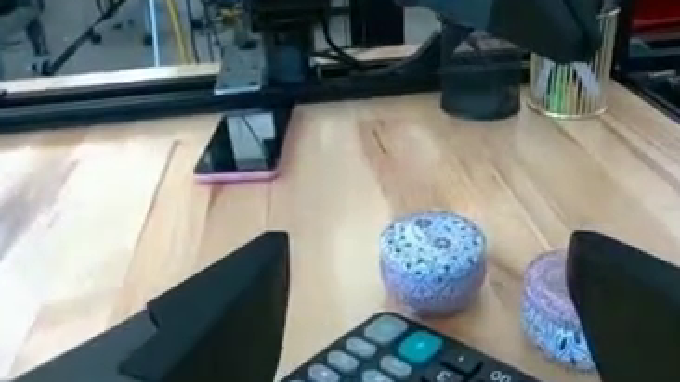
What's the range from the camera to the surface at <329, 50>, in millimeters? I'd say 689 millimeters.
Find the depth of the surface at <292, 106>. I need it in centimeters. Around 66.8 centimeters.
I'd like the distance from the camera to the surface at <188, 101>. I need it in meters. 0.671 meters.
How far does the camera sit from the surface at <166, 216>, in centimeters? Around 48.6 centimeters.
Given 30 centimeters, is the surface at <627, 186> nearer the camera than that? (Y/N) N
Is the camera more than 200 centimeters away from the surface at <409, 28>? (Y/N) N
